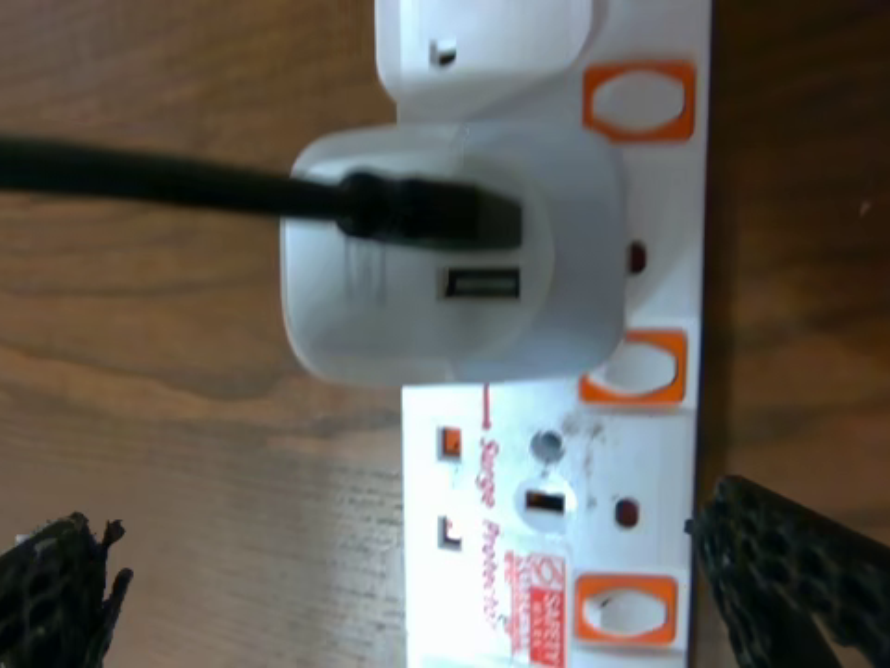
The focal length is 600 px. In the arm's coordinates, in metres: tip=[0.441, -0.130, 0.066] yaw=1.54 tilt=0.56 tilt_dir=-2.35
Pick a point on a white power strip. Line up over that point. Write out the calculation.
White power strip: at (547, 462)
Where the gripper would land: (471, 470)
Gap right in the picture ≈ 0.017 m
Gap up in the picture ≈ 0.005 m
Picture right, in the arm's axes = (cos(yaw), sin(yaw)) = (cos(1.54), sin(1.54)) = (0.031, 1.000)
Picture up, in the arm's axes = (-sin(yaw), cos(yaw)) = (-1.000, 0.031)
Move = gap right · picture right + gap up · picture up = 0.017 · (0.031, 1.000) + 0.005 · (-1.000, 0.031) = (-0.004, 0.017) m
Goal = tip + move = (0.441, -0.130) + (-0.004, 0.017) = (0.437, -0.113) m
Distance to move = √((-0.004)² + 0.017²) = 0.017 m
Lined up to begin with (within 0.02 m)? 0.017 < 0.02, so yes
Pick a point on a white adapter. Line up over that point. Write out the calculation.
White adapter: at (408, 316)
Where the gripper would land: (471, 470)
Gap right in the picture ≈ -0.002 m
Gap up in the picture ≈ 0.037 m
Picture right, in the arm's axes = (cos(yaw), sin(yaw)) = (cos(1.54), sin(1.54)) = (0.031, 1.000)
Picture up, in the arm's axes = (-sin(yaw), cos(yaw)) = (-1.000, 0.031)
Move = gap right · picture right + gap up · picture up = -0.002 · (0.031, 1.000) + 0.037 · (-1.000, 0.031) = (-0.037, -0.001) m
Goal = tip + move = (0.441, -0.130) + (-0.037, -0.001) = (0.404, -0.131) m
Distance to move = √((-0.037)² + (-0.001)²) = 0.037 m
Lined up to begin with (within 0.02 m)? 0.037 ≥ 0.02, so no
